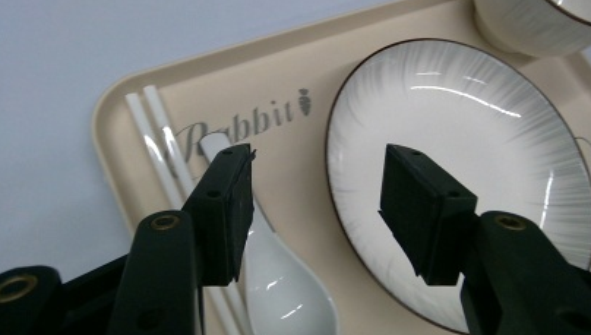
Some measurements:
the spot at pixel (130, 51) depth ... 20.0 centimetres
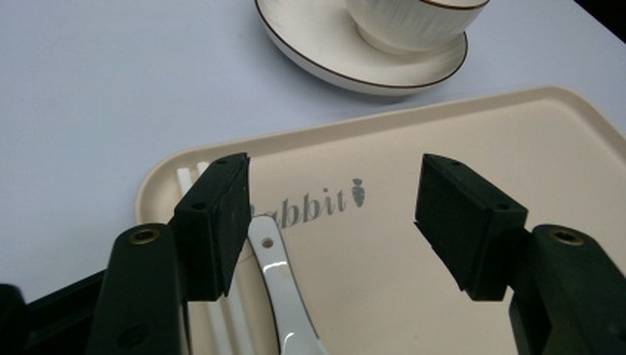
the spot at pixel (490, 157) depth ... 24.4 centimetres
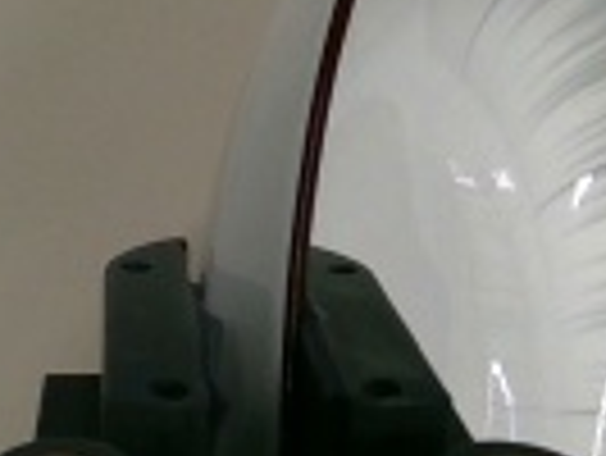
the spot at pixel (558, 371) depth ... 20.5 centimetres
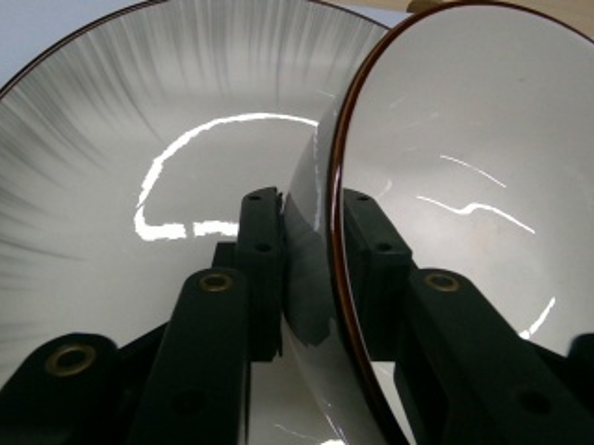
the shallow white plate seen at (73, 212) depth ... 10.7 centimetres
